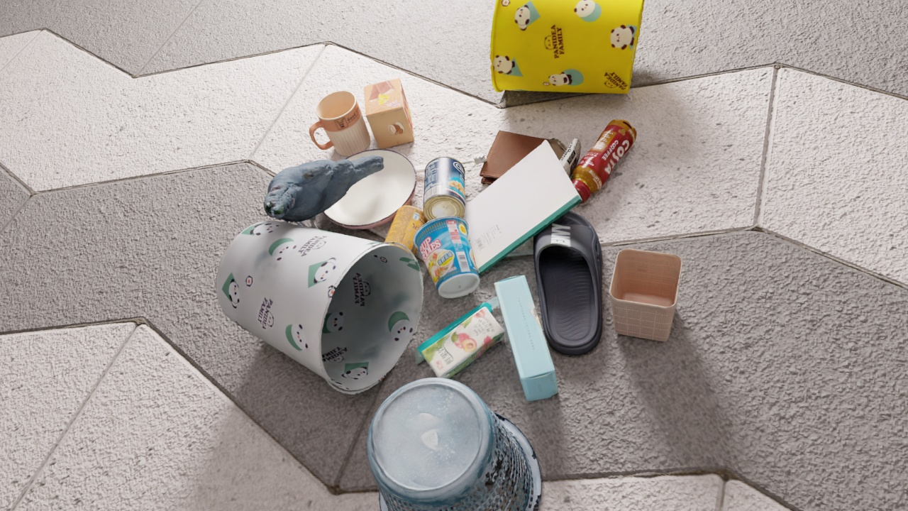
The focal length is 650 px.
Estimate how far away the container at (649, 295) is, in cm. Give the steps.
Endpoints: (650, 251), (638, 338)
Physical span ≈ 12.7 cm
Span in pixels = sqrt((650 - 638)^2 + (338 - 251)^2) = 88 px
Depth = focal length * physical span / span in pixels = 650 * 12.7 / 88 = 93.8 cm
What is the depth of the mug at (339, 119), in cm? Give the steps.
Endpoints: (342, 90), (342, 156)
Physical span ≈ 13.2 cm
Span in pixels = 156 - 90 = 66 px
Depth = focal length * physical span / span in pixels = 650 * 13.2 / 66 = 130.0 cm
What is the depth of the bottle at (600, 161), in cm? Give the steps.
Endpoints: (629, 122), (577, 190)
Physical span ≈ 15.1 cm
Span in pixels = sqrt((629 - 577)^2 + (190 - 122)^2) = 86 px
Depth = focal length * physical span / span in pixels = 650 * 15.1 / 86 = 114.1 cm
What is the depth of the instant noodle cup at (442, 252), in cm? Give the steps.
Endpoints: (437, 218), (456, 297)
Physical span ≈ 13.4 cm
Span in pixels = sqrt((456 - 437)^2 + (297 - 218)^2) = 81 px
Depth = focal length * physical span / span in pixels = 650 * 13.4 / 81 = 107.5 cm
